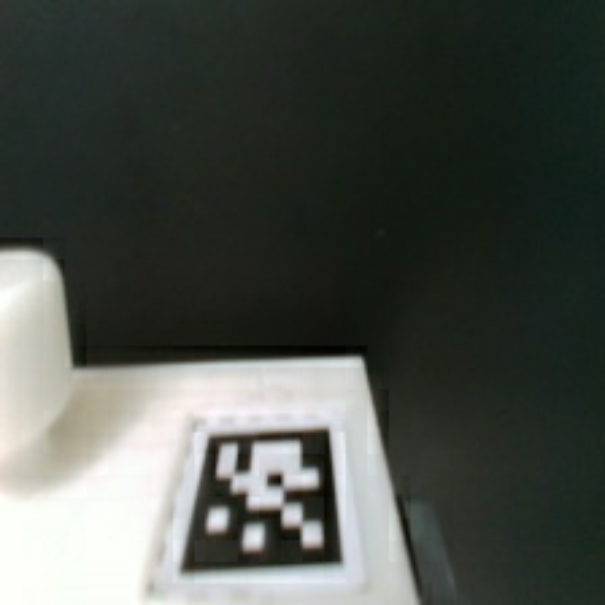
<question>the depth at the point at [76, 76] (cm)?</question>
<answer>8.7cm or so.</answer>
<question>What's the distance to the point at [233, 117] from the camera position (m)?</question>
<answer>0.091m, roughly.</answer>
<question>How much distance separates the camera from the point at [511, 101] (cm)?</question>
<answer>It's 9.6cm away.</answer>
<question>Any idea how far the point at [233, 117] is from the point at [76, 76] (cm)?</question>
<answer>It's about 3.2cm.</answer>
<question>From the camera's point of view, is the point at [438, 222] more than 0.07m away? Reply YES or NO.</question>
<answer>YES</answer>
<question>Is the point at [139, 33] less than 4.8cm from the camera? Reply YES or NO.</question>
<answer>NO</answer>
